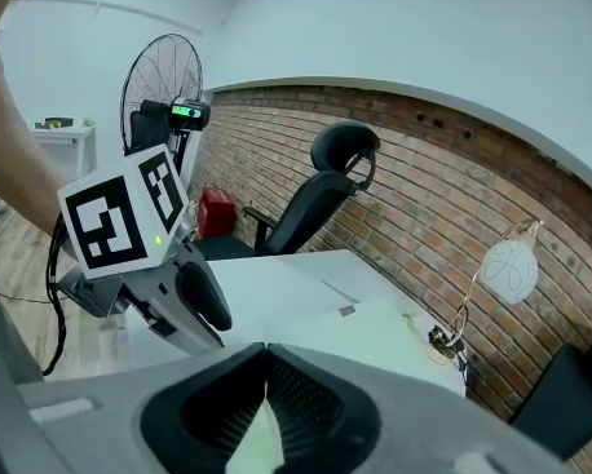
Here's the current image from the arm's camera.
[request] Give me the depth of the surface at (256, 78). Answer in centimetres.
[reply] Looks like 114.8 cm.
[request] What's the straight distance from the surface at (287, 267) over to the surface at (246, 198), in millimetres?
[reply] Somewhere around 1033 mm.
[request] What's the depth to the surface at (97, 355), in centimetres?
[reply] Roughly 54.2 cm.
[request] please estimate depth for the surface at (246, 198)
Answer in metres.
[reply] Maybe 1.410 m.
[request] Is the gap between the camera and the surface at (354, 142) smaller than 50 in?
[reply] yes
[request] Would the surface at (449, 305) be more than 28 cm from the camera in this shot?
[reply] yes
